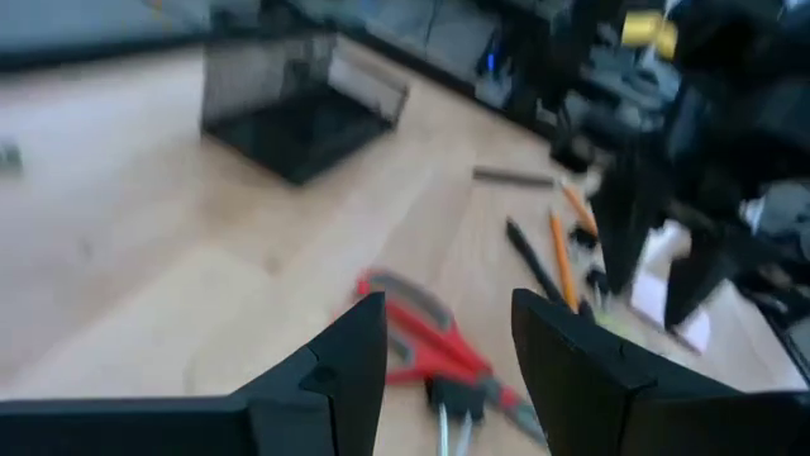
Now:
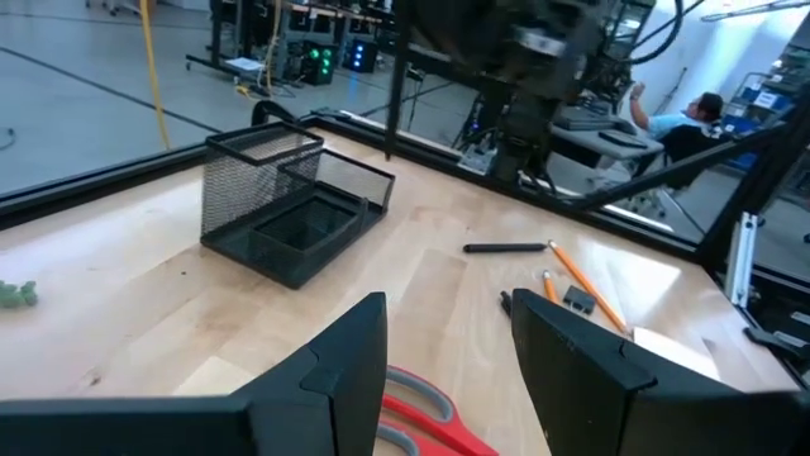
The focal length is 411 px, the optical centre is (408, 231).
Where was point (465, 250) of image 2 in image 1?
[472, 172]
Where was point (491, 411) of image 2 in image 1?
[485, 328]
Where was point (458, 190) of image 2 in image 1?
[471, 114]
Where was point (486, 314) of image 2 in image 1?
[490, 241]
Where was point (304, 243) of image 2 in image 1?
[309, 142]
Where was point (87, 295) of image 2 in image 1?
[79, 166]
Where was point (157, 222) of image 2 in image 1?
[154, 101]
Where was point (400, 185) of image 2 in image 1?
[413, 99]
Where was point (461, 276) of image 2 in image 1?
[467, 200]
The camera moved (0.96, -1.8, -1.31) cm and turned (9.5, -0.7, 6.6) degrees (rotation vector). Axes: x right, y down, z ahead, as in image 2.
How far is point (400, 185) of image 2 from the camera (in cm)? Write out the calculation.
Same point in image 1: (413, 99)
Lens distortion: small
With the camera's turn undone = (413, 99) rotated by (-9.5, 0.7, -6.6) degrees = (407, 171)
Shift in y = 171 - 185 = -14 px
Pixels from centre = 171 - 231 = -60 px
Depth = (focal length * move down - pixels from centre * move ahead) / shift = (411 * (-1.8) - (-60) * (-1.31)) / (-14) = (-739.8 - 78.6) / (-14) = -818.4 / (-14) = 58.5 cm
